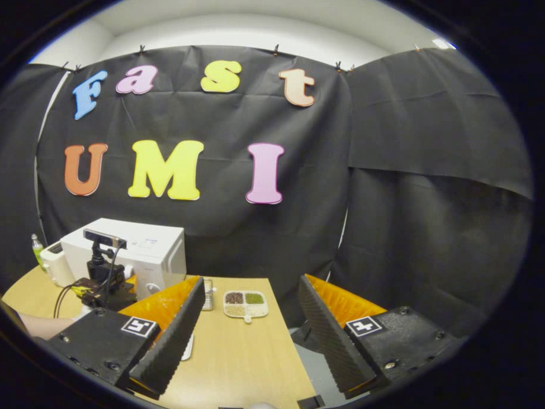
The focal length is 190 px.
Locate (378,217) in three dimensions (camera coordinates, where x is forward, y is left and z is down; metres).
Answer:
(0.745, -0.475, 0.064)

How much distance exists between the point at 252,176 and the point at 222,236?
0.347m

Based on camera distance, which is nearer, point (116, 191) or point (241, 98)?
point (116, 191)

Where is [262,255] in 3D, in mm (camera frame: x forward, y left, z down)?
(905, 47, 285)

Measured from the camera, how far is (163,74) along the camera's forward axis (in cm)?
62.9

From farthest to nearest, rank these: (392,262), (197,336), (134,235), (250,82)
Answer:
(250,82) → (392,262) → (134,235) → (197,336)

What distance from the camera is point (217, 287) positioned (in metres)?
0.684

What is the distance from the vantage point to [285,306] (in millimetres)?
1006

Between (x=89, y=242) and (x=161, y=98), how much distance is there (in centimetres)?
79.9

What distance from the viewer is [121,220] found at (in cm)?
68.7

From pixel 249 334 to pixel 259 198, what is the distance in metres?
0.631

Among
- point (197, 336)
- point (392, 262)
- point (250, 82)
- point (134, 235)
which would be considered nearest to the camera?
point (197, 336)

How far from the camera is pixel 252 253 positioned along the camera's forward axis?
89.3cm

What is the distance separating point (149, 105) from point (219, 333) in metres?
1.114

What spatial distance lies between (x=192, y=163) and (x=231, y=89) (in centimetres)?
46.4

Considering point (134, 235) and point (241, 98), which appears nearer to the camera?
point (134, 235)

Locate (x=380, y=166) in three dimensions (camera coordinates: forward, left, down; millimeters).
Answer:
(724, -483, -189)

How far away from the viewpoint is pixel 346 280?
87.1 centimetres

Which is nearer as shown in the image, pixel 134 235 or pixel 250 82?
pixel 134 235

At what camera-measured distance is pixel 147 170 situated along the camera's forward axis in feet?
2.349

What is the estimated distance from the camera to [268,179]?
85.1cm

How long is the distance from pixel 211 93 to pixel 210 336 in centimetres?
111.6

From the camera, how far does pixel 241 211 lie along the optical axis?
2.762 feet
